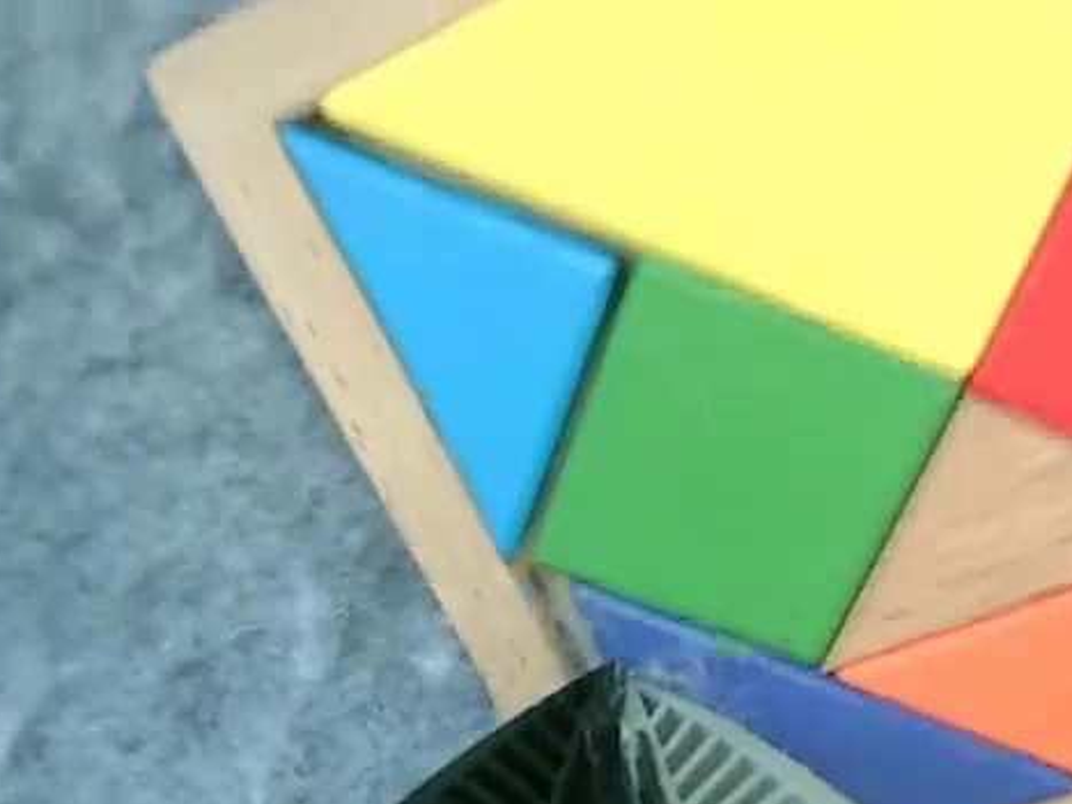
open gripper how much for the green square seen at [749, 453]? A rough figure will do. 4 cm
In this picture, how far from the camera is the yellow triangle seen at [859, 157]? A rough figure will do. 10 cm
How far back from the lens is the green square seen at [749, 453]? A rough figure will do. 11 cm
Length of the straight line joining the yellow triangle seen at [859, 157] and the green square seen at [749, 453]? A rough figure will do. 3 cm
